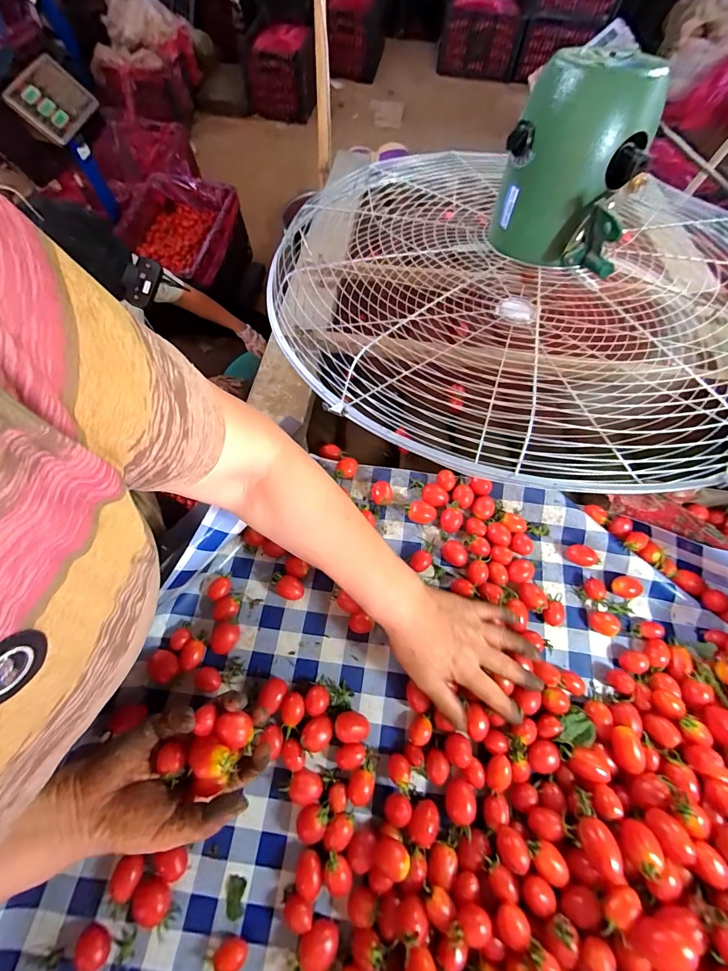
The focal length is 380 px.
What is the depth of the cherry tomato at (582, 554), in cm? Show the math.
Edges: (566, 549), (599, 562)
True span ≈ 4.3 cm
Span in the image = √((599 − 566)² + (562 − 549)²) = 35 px
Depth = focal length × true span / span in the image = 380 × 4.3 / 35 = 46.7 cm
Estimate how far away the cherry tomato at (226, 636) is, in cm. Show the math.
Edges: (224, 621), (224, 655)
True span ≈ 3.7 cm
Span in the image = 655 − 621 = 34 px
Depth = focal length × true span / span in the image = 380 × 3.7 / 34 = 41.4 cm
